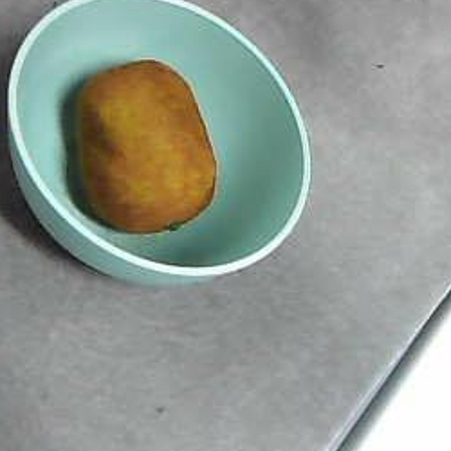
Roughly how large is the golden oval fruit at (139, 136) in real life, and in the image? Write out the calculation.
Physical size ≈ 6.8 cm
Edge pixels: (120, 66), (164, 230)
Apparent size = √((164 − 120)² + (230 − 66)²) = 170 px
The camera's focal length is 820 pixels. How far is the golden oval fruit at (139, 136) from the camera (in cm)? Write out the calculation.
Depth = focal length × physical size ÷ apparent size = 820 × 6.8 ÷ 170 = 32.8 cm
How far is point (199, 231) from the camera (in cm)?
34.6
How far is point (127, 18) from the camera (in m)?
0.332
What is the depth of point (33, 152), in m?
0.331
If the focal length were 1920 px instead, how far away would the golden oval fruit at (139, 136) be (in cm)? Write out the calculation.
Depth = focal length × physical size ÷ apparent size = 1920 × 6.8 ÷ 170 = 76.8 cm
